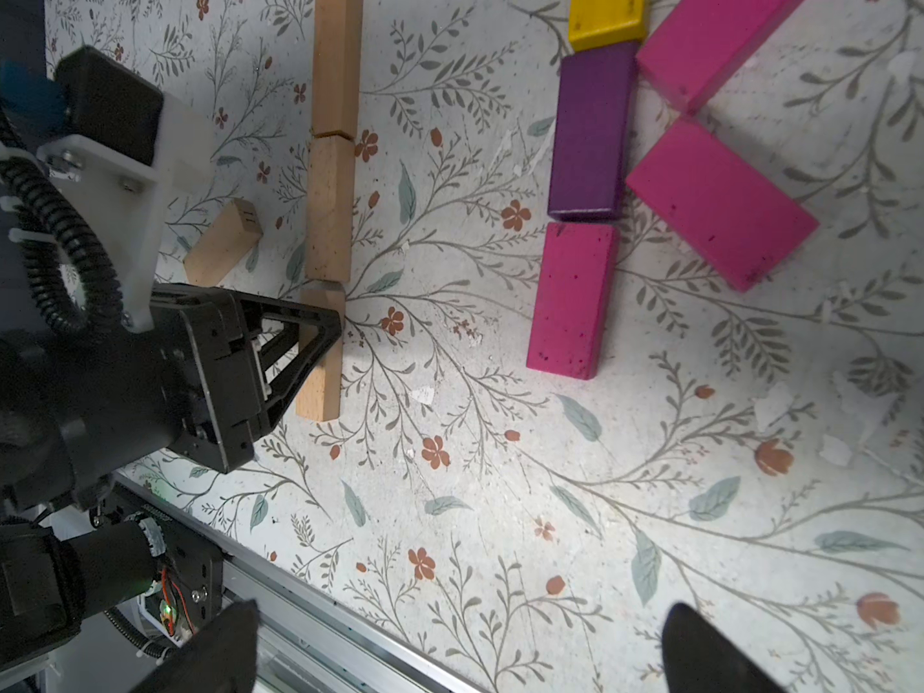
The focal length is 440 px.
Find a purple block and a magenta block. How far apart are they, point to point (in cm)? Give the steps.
Purple block: pixel (600, 71), depth ≈ 17.3 cm
Magenta block: pixel (579, 249), depth ≈ 18.2 cm
Offset across the image ≈ 6.4 cm
Depth offset = 18.2 - 17.3 = 0.9 cm
Straight-line distance = sqrt(offset across the image^2 + depth offset^2) = sqrt(6.4^2 + 0.9^2) = 6.5 cm
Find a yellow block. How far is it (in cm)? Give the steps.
Pixel: (605, 28)
Opposite edges: (568, 26), (647, 26)
Apparent size = 647 - 568 = 79 px
Actual size ≈ 3.0 cm
Distance = focal length * actual size / apparent size = 440 * 3.0 / 79 = 16.7 cm
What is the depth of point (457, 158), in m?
0.22
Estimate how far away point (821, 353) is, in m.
0.16
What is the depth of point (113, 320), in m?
0.15
